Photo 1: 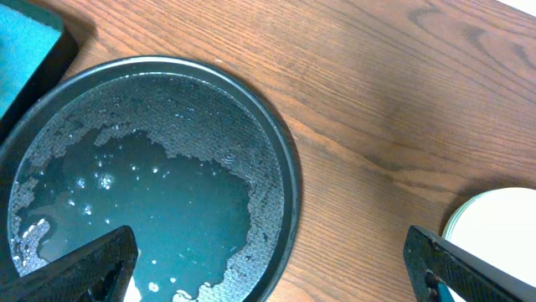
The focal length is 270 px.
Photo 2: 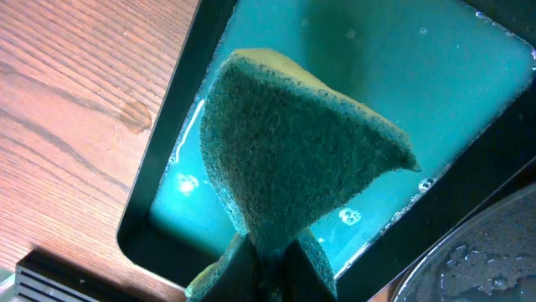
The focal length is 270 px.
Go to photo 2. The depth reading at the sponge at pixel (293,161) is 7.5 centimeters.
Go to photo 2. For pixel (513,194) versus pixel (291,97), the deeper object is pixel (513,194).
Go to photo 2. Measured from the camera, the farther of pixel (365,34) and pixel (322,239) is pixel (322,239).
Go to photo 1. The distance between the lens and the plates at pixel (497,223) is 34.9 centimeters.
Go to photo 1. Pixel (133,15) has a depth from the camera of 38.7 centimeters.
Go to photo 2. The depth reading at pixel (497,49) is 15.5 centimeters.
